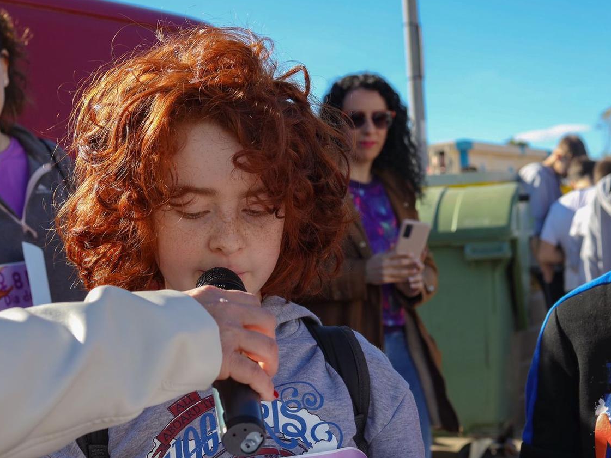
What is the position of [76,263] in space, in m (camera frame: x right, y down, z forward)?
(-0.44, 0.07, 1.62)

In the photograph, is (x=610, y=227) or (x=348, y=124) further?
(x=610, y=227)

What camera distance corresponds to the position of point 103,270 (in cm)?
155

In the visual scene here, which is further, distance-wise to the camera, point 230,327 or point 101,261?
point 101,261

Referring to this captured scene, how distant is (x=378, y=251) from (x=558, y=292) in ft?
11.8

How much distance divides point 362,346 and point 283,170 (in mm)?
349

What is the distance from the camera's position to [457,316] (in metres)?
5.41

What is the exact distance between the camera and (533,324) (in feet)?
22.1

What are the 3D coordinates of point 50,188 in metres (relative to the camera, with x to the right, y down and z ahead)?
(-0.78, -0.12, 2.61)

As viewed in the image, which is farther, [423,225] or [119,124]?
[423,225]

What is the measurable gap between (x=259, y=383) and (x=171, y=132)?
0.56 metres

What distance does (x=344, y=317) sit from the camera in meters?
3.35

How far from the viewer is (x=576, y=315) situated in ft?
5.77

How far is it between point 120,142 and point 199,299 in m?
0.51

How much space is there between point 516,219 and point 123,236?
14.5 feet

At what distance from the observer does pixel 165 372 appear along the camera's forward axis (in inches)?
36.8

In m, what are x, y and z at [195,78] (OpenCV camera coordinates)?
(-0.19, -0.26, 1.48)

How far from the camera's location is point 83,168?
1.62 m

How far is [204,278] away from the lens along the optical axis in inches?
51.9

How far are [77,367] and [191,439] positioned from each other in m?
0.50

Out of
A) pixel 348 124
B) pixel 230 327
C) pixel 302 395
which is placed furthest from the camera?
pixel 348 124

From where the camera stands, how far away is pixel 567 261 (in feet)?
19.1

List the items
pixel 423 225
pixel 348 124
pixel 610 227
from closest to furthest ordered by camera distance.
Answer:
1. pixel 348 124
2. pixel 423 225
3. pixel 610 227
